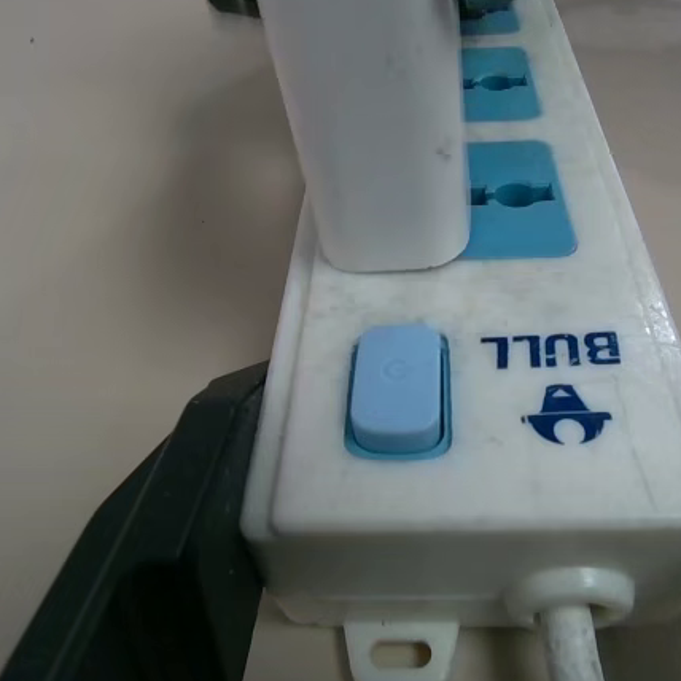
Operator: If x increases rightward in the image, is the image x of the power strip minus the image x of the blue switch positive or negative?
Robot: positive
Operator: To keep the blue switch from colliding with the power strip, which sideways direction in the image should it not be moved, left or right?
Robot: right
